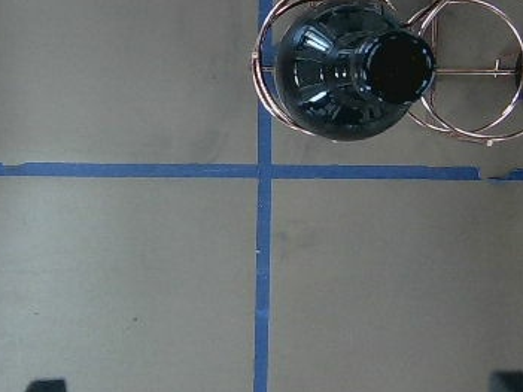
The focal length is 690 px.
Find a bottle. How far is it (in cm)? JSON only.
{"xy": [353, 70], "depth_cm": 25.0}
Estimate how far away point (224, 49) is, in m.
0.49
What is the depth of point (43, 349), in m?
0.51
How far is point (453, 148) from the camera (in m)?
0.49
